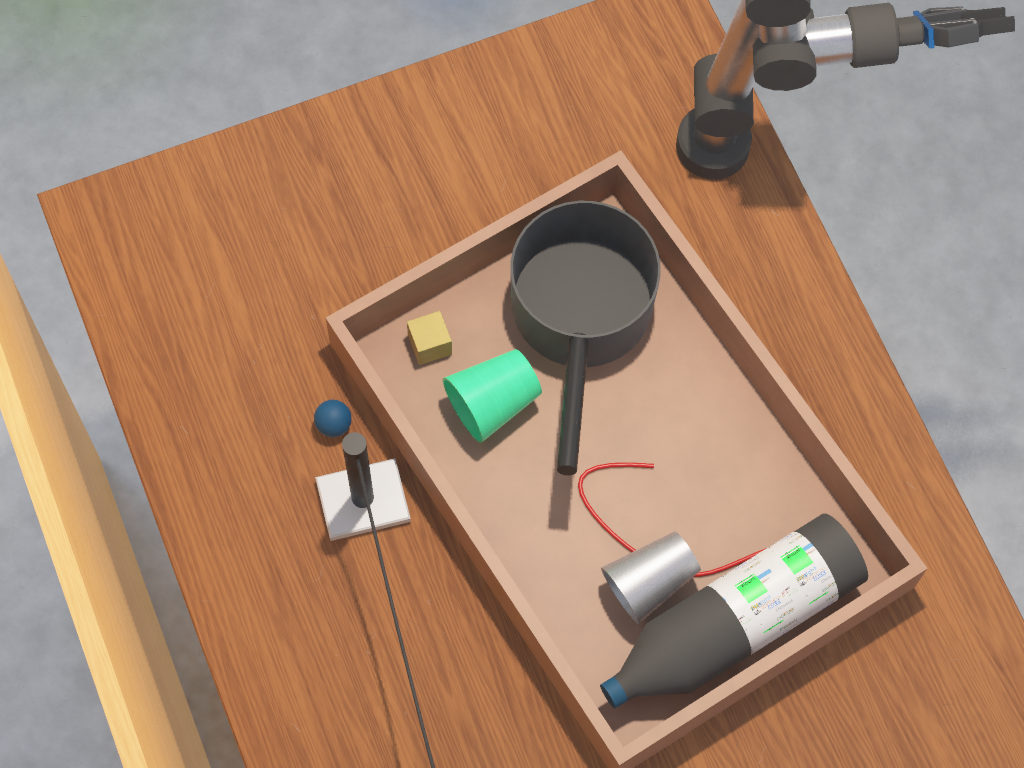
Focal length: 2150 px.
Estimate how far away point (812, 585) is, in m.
2.309
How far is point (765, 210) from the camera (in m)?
2.567
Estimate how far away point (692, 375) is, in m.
2.485
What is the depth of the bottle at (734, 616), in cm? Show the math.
True span ≈ 31.5 cm
Edge pixels: (606, 697), (853, 541)
Span in the image = √((853 − 606)² + (697 − 541)²) = 292 px
Distance from the camera = focal length × true span / span in the image = 2150 × 31.5 / 292 = 231.9 cm
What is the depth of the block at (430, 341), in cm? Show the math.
True span ≈ 5.2 cm
Edge pixels: (422, 316), (436, 359)
Span in the image = √((436 − 422)² + (359 − 316)²) = 45 px
Distance from the camera = focal length × true span / span in the image = 2150 × 5.2 / 45 = 248.4 cm
